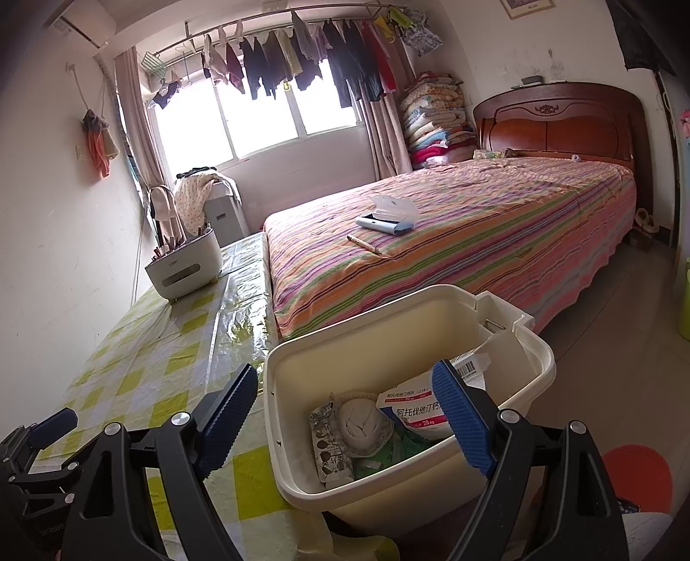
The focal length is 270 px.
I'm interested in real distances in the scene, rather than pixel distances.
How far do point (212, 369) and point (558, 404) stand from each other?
30.19 inches

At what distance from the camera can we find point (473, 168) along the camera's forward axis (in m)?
1.270

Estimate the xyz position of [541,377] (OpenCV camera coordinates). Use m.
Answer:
(0.133, 0.057, 0.137)

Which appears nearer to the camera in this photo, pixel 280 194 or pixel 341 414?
pixel 341 414

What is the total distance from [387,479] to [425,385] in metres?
0.134

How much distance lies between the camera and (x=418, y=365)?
295 mm

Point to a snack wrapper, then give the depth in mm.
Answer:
(325, 444), 238 mm

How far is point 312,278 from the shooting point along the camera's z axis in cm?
43.3

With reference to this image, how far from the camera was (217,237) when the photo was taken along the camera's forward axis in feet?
6.850

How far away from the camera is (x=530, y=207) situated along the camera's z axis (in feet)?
1.640

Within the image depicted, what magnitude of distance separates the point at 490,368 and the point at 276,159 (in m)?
2.909

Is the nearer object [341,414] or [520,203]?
[341,414]

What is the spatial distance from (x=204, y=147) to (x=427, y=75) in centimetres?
244.2

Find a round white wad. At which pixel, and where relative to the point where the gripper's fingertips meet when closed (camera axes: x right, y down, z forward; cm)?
[360,425], offset (1.4, 9.8, 12.0)

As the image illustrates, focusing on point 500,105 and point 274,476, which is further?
point 500,105

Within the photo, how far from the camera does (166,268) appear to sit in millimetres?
533

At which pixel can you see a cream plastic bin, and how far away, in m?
(388, 333), 0.278 m

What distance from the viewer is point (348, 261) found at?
1.417 feet

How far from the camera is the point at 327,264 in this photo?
17.66 inches

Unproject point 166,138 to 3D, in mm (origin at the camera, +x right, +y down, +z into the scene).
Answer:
(-1908, -1660, 1994)
